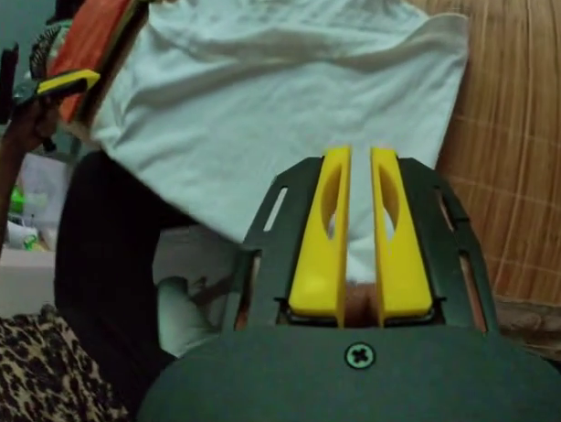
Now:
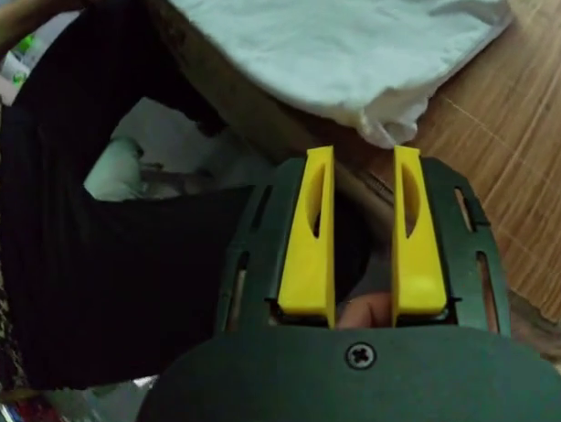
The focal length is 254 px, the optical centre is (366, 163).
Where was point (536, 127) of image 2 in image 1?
[528, 158]
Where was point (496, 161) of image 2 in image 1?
[503, 211]
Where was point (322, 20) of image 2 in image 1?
[297, 146]
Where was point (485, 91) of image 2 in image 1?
[471, 148]
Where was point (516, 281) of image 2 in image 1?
[551, 298]
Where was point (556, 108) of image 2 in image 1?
[540, 125]
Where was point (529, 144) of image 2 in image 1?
[526, 178]
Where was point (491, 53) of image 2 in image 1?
[462, 101]
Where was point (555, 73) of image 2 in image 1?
[527, 86]
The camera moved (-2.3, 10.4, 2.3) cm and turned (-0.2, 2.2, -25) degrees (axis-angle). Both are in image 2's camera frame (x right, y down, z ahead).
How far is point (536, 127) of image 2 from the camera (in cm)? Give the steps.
Match in image 1: (528, 158)
Lens distortion: too large to triangulate
Estimated depth ~ 22.9 cm
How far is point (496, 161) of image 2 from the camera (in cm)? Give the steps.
Match in image 1: (503, 211)
Lens distortion: too large to triangulate
Estimated depth ~ 22.0 cm
